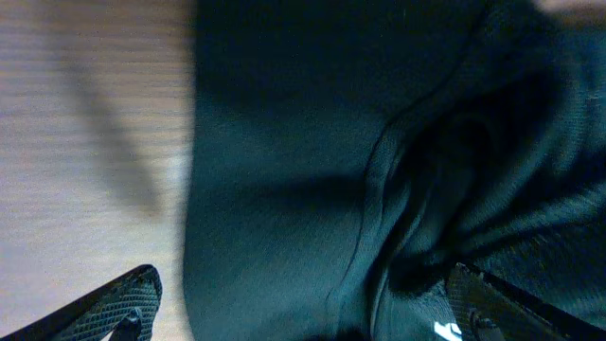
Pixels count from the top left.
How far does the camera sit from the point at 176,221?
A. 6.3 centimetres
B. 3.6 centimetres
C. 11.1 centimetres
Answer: C. 11.1 centimetres
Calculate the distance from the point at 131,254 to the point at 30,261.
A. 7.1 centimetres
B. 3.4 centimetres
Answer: B. 3.4 centimetres
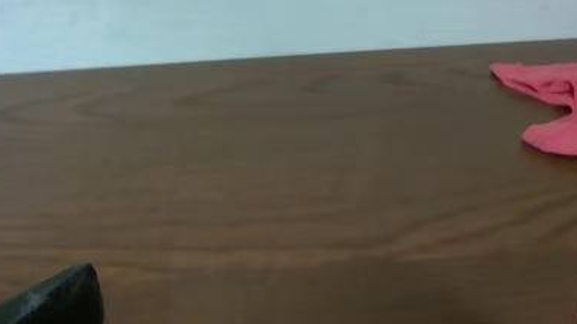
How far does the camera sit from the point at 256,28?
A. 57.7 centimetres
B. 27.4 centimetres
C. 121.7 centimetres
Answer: A. 57.7 centimetres
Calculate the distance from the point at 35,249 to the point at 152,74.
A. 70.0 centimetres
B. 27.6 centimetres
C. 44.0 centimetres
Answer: B. 27.6 centimetres
